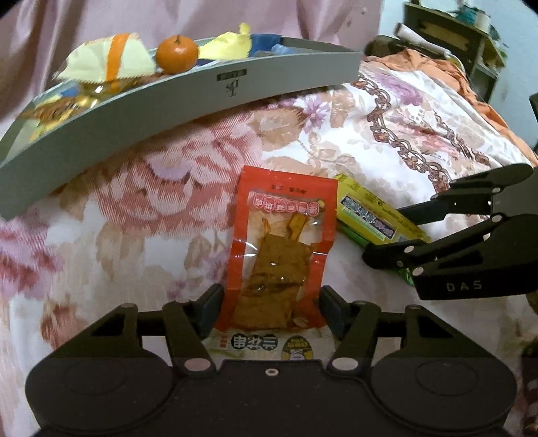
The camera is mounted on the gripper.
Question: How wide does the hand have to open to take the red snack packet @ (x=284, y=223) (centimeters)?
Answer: 6.2 cm

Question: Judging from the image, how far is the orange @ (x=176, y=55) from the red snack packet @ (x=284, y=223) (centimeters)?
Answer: That's roughly 15.1 cm.

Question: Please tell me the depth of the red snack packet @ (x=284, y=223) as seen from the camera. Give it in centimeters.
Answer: Estimated at 17.1 cm.

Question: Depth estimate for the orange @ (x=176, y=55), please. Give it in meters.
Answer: Depth: 0.142 m.

